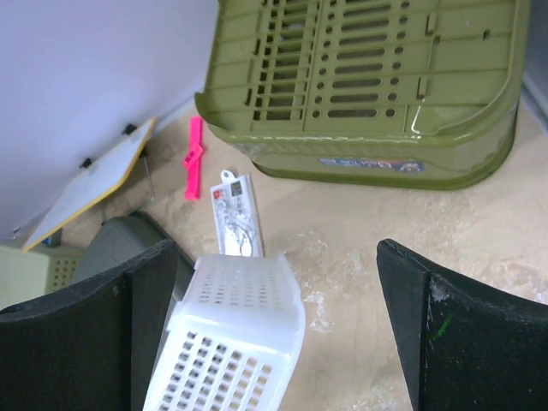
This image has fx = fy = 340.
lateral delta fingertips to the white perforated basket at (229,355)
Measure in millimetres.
Left by 42 mm.
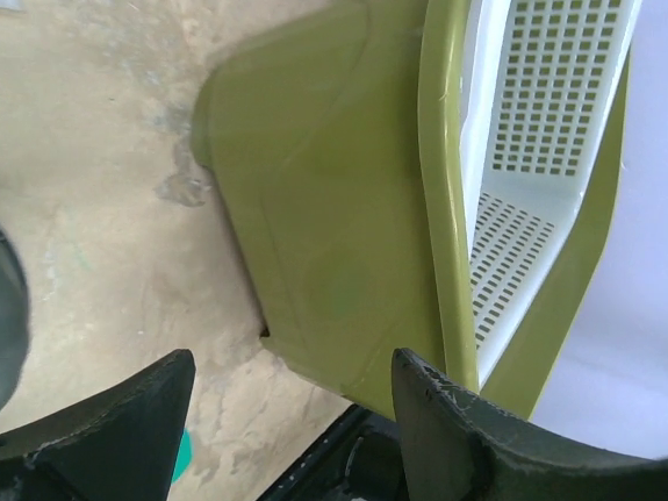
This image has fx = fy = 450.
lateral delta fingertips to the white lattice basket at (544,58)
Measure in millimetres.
Right by 212 mm.
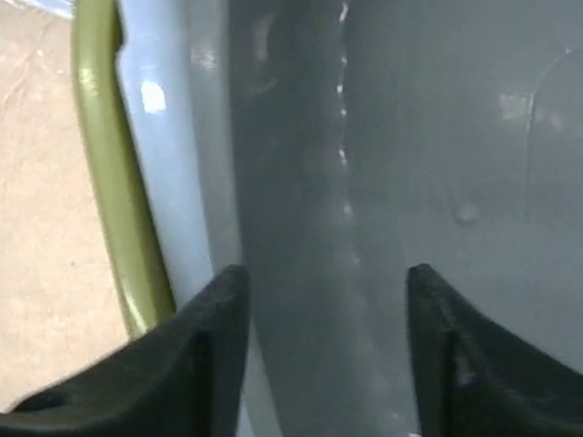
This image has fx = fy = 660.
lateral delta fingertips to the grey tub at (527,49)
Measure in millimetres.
Right by 63 mm.
